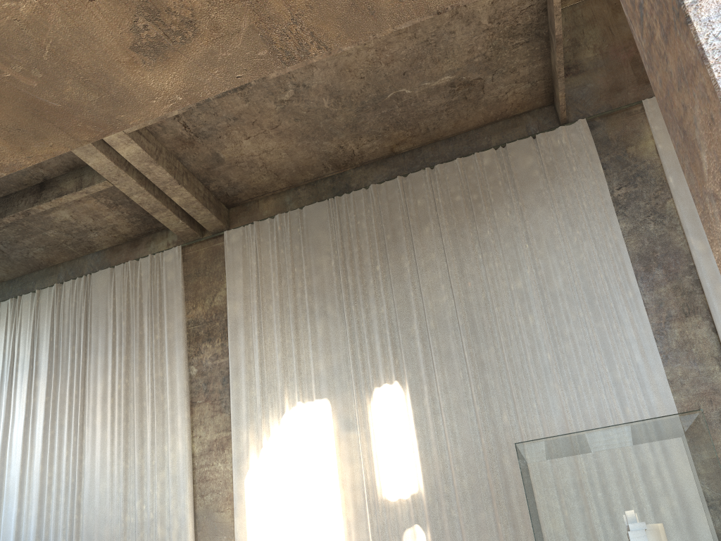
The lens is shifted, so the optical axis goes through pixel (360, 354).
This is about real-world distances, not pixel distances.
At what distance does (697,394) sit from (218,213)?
9.86 m

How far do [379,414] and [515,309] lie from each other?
9.92 ft

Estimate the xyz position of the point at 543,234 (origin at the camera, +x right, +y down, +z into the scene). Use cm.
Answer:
(327, -213, 1107)

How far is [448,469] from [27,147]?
26.8 ft

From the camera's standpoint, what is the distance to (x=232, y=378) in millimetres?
12347

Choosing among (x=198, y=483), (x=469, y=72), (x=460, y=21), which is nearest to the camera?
(x=460, y=21)

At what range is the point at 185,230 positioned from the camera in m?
13.6

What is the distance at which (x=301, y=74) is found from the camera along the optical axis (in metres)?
10.6

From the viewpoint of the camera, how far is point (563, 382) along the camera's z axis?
33.5 feet

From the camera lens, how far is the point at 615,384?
32.6 ft

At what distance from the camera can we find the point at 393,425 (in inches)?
430

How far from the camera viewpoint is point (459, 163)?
12062 mm

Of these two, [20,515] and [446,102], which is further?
[20,515]

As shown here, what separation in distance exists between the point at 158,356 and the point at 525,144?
8544 mm

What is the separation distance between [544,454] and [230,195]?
145ft

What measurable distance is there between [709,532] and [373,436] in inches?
1950

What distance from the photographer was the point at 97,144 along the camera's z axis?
1098 centimetres

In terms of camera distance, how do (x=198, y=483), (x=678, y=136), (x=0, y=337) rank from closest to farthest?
(x=678, y=136)
(x=198, y=483)
(x=0, y=337)

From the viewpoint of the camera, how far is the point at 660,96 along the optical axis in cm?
266

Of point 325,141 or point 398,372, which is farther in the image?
point 325,141

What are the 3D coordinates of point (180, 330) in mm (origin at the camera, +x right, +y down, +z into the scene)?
(-3821, -499, 13142)

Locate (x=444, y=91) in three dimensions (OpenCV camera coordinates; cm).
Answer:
(155, -482, 1138)

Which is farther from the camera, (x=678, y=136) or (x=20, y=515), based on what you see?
(x=20, y=515)
